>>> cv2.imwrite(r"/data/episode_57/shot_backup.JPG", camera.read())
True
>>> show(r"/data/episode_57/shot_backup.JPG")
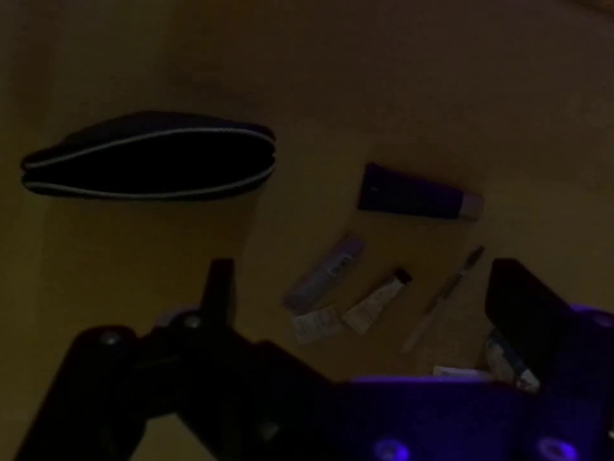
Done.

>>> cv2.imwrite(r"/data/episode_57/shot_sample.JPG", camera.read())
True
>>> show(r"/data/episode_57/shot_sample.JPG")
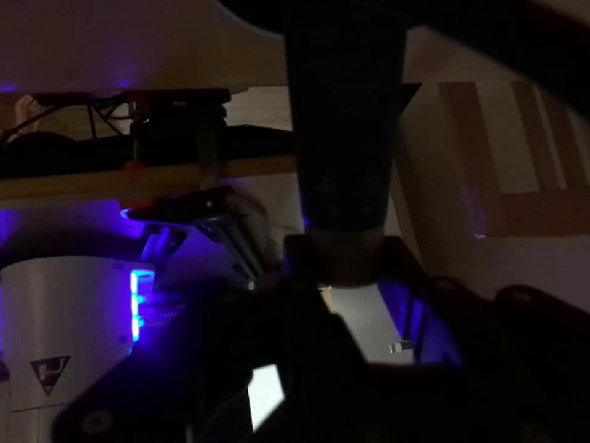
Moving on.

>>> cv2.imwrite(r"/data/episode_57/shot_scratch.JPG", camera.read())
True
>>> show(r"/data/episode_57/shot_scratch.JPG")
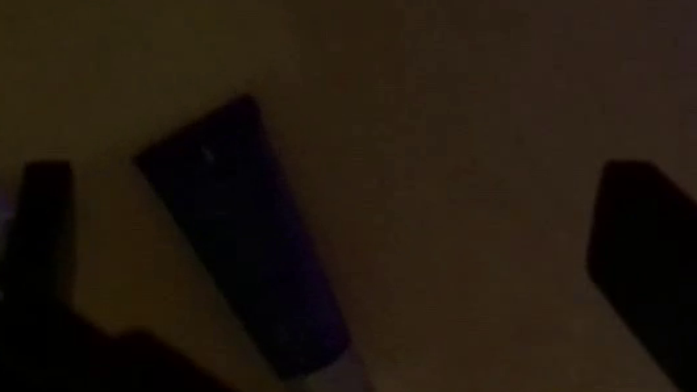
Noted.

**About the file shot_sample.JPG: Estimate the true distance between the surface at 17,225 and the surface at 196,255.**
22.3 centimeters

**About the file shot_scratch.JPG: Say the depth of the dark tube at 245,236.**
34.7 centimeters

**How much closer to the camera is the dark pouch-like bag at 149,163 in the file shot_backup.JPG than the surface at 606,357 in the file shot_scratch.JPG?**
10.9 centimeters

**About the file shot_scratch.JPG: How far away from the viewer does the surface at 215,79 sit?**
33.7 centimeters

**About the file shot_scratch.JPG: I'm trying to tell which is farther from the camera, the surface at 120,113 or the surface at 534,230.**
the surface at 534,230

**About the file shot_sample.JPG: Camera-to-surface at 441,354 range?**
10.6 centimeters

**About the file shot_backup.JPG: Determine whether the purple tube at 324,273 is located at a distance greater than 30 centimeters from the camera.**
yes

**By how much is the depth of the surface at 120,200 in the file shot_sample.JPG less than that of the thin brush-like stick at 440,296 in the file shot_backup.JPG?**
9.6 centimeters

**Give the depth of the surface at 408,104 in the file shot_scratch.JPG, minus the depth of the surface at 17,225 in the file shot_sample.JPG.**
-6.5 centimeters

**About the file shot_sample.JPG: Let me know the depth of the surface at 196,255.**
59.7 centimeters

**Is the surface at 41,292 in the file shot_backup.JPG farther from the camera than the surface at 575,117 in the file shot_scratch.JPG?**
yes

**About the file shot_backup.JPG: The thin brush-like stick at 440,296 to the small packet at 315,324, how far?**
13.8 centimeters

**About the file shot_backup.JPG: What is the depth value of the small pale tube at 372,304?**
49.8 centimeters

